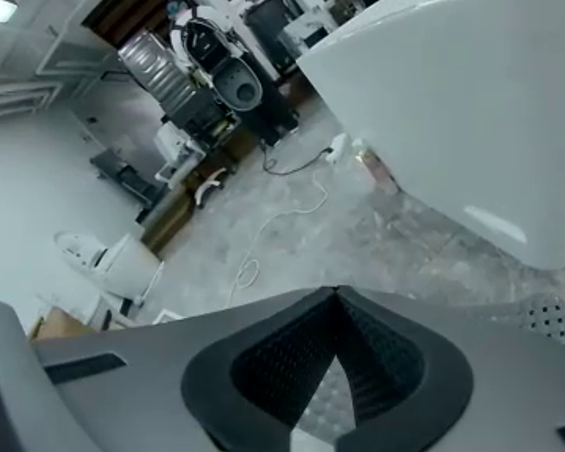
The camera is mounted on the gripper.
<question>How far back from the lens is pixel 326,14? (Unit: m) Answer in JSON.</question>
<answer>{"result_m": 1.83}</answer>
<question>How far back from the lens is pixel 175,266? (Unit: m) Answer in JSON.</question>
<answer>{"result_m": 2.14}</answer>
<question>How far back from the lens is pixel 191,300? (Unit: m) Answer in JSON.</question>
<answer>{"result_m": 1.53}</answer>
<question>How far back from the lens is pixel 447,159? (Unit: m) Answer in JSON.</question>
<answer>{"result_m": 0.37}</answer>
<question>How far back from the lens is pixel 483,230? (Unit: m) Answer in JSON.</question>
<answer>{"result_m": 0.45}</answer>
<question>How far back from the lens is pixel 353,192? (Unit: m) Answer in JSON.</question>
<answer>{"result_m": 1.01}</answer>
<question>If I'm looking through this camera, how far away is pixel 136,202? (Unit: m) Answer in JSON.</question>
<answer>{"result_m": 3.58}</answer>
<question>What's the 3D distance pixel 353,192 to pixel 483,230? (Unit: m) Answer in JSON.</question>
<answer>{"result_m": 0.60}</answer>
